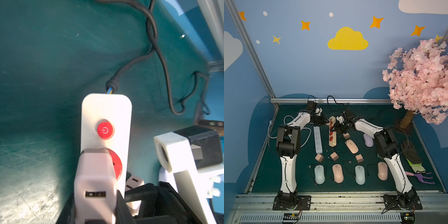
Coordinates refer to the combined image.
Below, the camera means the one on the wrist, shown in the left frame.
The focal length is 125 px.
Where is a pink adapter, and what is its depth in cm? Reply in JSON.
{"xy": [95, 180], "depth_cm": 6.6}
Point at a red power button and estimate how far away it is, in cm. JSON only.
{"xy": [105, 129], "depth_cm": 10.1}
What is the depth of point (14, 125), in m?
0.109
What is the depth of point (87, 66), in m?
0.147
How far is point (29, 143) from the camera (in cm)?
11.8
